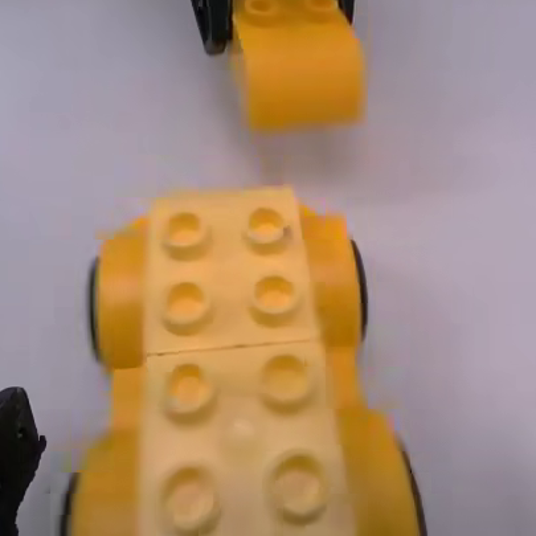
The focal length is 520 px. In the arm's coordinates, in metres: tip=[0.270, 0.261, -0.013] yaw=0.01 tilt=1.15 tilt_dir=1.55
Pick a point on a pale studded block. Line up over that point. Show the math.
Pale studded block: at (240, 442)
Where the gripper would land: (288, 414)
Error right in the picture: about -0.008 m
Error up in the picture: about -0.008 m
Picture right, in the arm's axes = (cos(yaw), sin(yaw)) = (cos(0.01), sin(0.01)) = (1.000, 0.010)
Picture up, in the arm's axes = (-sin(yaw), cos(yaw)) = (-0.010, 1.000)
Move = error right * picture right + error up * picture up = -0.008 * (1.000, 0.010) + (-0.008) * (-0.010, 1.000) = (-0.008, -0.008) m
New position = tip + move = (0.270, 0.261) + (-0.008, -0.008) = (0.262, 0.253) m
Distance to move = sqrt((-0.008)^2 + (-0.008)^2) = 0.011 m
Already lined up (within 0.02 m)? 0.011 < 0.02, so yes
